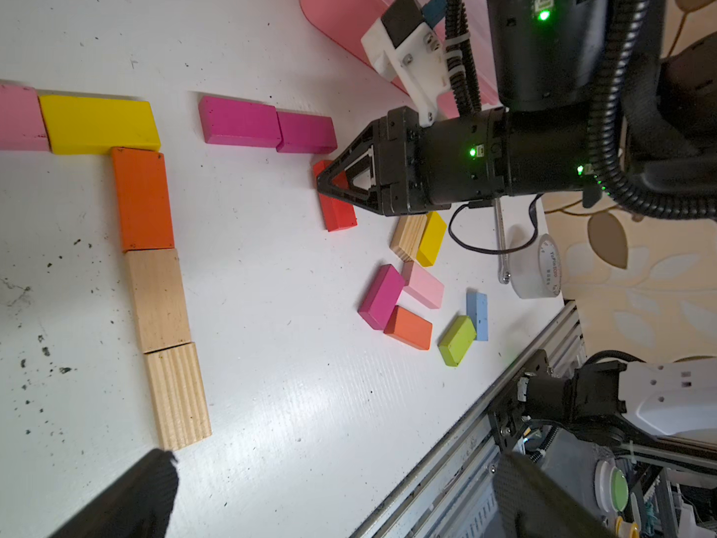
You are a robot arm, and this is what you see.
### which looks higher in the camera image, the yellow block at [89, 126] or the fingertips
In the camera image, the yellow block at [89, 126] appears higher than the fingertips.

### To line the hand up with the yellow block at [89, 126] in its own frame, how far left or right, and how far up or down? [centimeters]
Go 14.7 centimeters to the left and 7.5 centimeters up.

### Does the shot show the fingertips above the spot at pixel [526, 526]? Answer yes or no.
Yes.

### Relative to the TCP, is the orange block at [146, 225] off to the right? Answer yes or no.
no

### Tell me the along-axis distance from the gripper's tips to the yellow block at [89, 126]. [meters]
0.152 meters.

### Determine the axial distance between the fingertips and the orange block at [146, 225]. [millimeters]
Around 139 millimeters forward.

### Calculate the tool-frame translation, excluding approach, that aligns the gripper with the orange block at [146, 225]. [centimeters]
In gripper coordinates, pointing the fingers straight at the orange block at [146, 225] calls for a shift of 12.0 centimeters to the left and 2.1 centimeters up.

